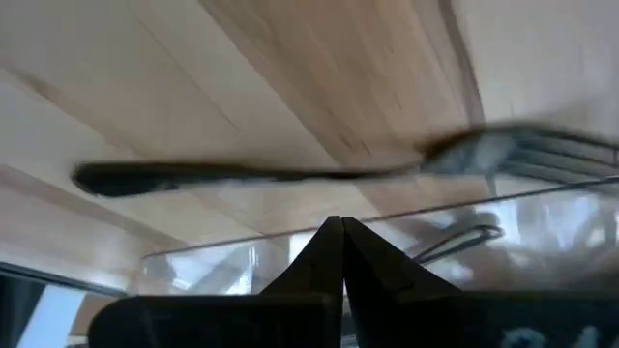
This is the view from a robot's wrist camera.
How far does the surface at (x=345, y=92) lie from the point of view of this shot? -> Roughly 3.2 inches.
How far does the surface at (x=273, y=17) lie from the point of view of this shot? -> Roughly 2.5 inches.
How far does the surface at (x=185, y=17) lie from the point of view of this shot? -> Roughly 2.5 inches.
How far does the surface at (x=11, y=121) lie from the point of view of this shot? -> Roughly 3.4 inches.
How far does the surface at (x=426, y=17) lie from the point of view of this shot? -> Roughly 2.5 inches.
How far does the surface at (x=202, y=122) lie from the point of view of this shot? -> Roughly 3.4 inches.
please estimate depth for the surface at (x=523, y=19) -> Roughly 2.6 inches.
